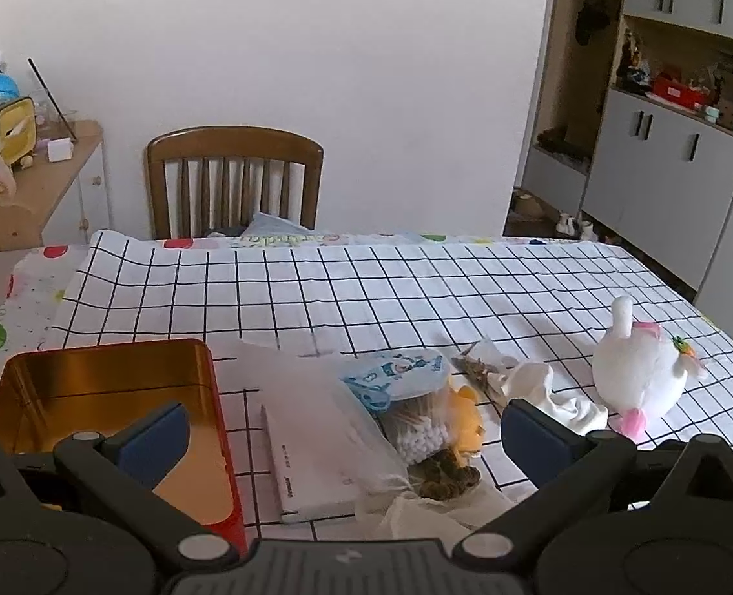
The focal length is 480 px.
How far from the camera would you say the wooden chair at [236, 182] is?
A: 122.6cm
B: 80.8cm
A: 122.6cm
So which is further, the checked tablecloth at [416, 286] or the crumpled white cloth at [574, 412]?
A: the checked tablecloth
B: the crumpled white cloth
A: the checked tablecloth
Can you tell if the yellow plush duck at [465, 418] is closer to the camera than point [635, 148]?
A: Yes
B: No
A: Yes
